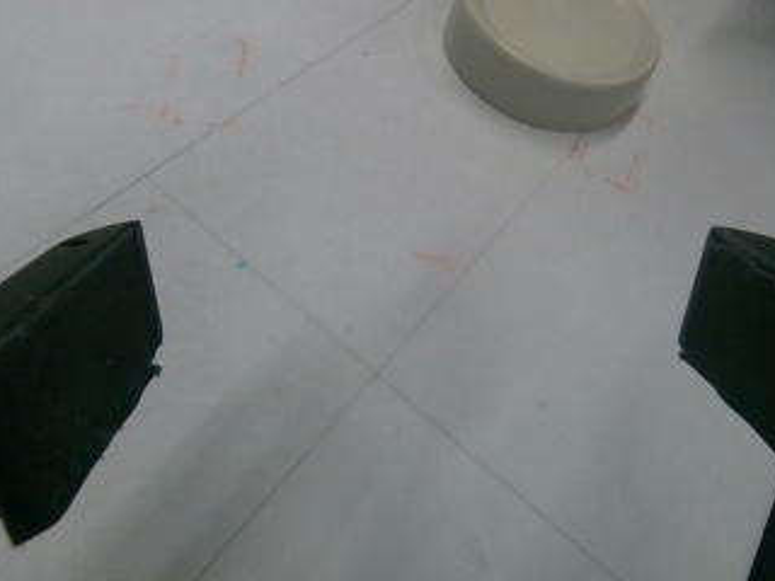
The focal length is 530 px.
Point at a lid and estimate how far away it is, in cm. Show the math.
Location: (550, 56)
Opposite edges: (451, 66), (655, 66)
Span in the image = 655 - 451 = 204 px
Physical span: about 7.6 cm
Depth = focal length * physical span / span in the image = 530 * 7.6 / 204 = 19.7 cm
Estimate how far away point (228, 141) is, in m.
0.170
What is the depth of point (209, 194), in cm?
16.0
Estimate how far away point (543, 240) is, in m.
0.176
